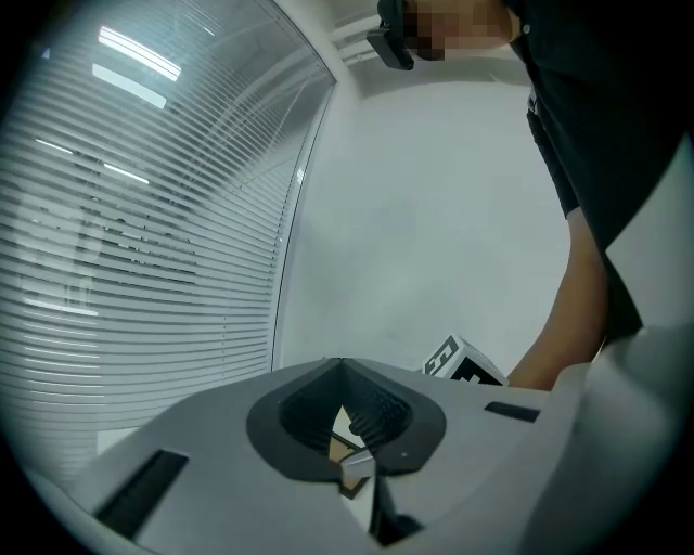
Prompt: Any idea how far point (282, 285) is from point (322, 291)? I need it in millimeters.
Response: Estimated: 141 mm.

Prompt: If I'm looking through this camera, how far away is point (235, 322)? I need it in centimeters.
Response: 38.6 cm, roughly.

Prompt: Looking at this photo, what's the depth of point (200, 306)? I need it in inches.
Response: The camera is 11.9 in from point (200, 306).

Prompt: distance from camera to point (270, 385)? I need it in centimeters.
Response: That's 6.6 cm.

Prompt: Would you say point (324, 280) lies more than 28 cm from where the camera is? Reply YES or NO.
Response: YES

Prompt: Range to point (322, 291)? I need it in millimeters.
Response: Somewhere near 580 mm.

